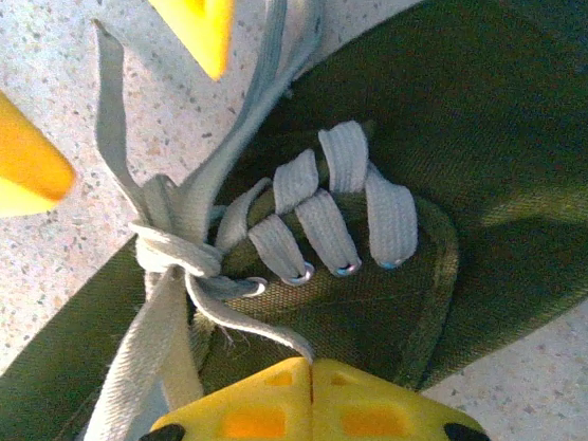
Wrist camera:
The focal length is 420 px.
Less than 20 centimetres from the camera: is that where the surface at [312, 71] is?
(a) Yes
(b) No
-> a
Which is the far one, the surface at [465, 107] or the surface at [460, 402]?
(a) the surface at [460, 402]
(b) the surface at [465, 107]
-> a
I want to know how far the surface at [452, 68] is from the camera.
(a) 7.9 centimetres
(b) 11.8 centimetres
(c) 17.6 centimetres
-> b
The surface at [460, 402] is how far from the surface at [420, 165]?
(a) 17.8 centimetres
(b) 8.5 centimetres
-> b
Quick one: depth of the surface at [176, 352]?
(a) 3.5 centimetres
(b) 5.8 centimetres
(c) 9.6 centimetres
(d) 15.8 centimetres
-> c
